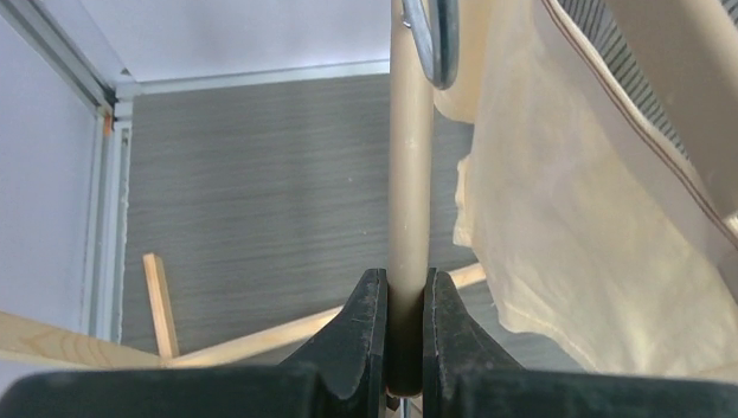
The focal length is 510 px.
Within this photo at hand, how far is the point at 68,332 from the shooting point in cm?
36.8

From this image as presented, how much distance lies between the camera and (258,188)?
2.137ft

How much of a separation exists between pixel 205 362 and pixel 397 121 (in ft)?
1.628

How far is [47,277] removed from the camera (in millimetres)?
584

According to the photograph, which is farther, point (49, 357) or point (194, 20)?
point (194, 20)

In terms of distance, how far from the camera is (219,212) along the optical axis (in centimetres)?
64.0

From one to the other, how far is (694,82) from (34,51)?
67.5 centimetres

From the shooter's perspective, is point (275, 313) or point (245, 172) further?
point (245, 172)

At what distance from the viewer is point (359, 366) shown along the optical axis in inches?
3.07

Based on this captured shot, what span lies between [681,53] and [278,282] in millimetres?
510

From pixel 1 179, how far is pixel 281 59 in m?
0.351

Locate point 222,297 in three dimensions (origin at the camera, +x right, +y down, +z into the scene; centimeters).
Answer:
(-16.7, 10.2, 60.0)

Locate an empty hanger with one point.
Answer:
[411,148]

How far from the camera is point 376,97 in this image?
70.0 centimetres

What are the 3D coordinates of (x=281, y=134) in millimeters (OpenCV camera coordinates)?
(-112, -97, 681)

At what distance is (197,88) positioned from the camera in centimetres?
71.2

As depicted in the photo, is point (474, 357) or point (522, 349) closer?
point (474, 357)

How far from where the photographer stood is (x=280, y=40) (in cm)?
68.1
